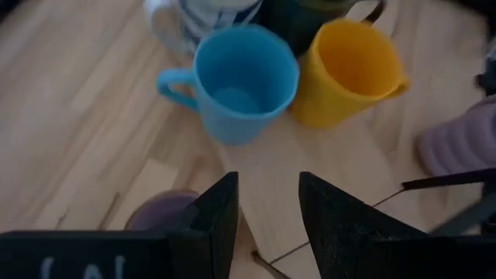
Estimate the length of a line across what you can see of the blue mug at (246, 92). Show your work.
Physical size ~ 8.3 cm
Edge pixels: (200, 43), (271, 119)
Apparent size = sqrt((271 - 200)**2 + (119 - 43)**2) = 104 px
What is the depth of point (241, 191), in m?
0.265
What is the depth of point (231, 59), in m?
0.243
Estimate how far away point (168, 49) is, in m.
0.350
